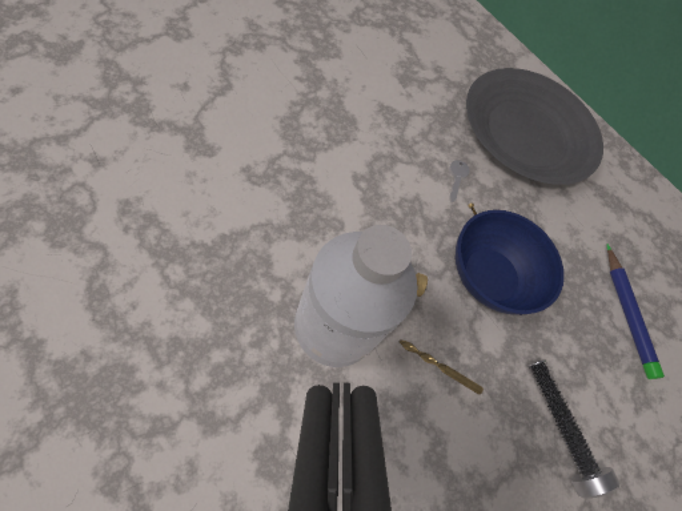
**Question:** What's nearer the camera in this picture, point (145, 383) or the bottle located at (356, 296)?
A. point (145, 383)
B. the bottle located at (356, 296)
**Answer:** B

**Question:** does the bolt located at (574, 442) sit closer to the lens than point (67, 119) does
A. Yes
B. No
**Answer:** A

**Question:** How far back from the lens is the plate located at (534, 125)?
A. 26.7 cm
B. 50.6 cm
**Answer:** B

**Question:** Give me the range from the camera to the bowl located at (509, 262).
A. 29.4 cm
B. 41.8 cm
C. 59.5 cm
**Answer:** B

**Question:** For the log: distance between the plate located at (534, 125) and the bowl located at (509, 262)?
A. 6.3 cm
B. 18.5 cm
C. 10.8 cm
D. 31.8 cm
**Answer:** B

**Question:** Tell me how far into the scene the marker located at (634, 318) sits, measured from the camera.
A. 19.4 cm
B. 41.0 cm
**Answer:** B

**Question:** Report the point-to-point distance between the key located at (458, 174) and the bottle located at (356, 296).
A. 41.0 cm
B. 24.9 cm
**Answer:** B

**Question:** Does the key located at (458, 174) sit beyond the 20 cm mark from the camera?
A. No
B. Yes
**Answer:** B

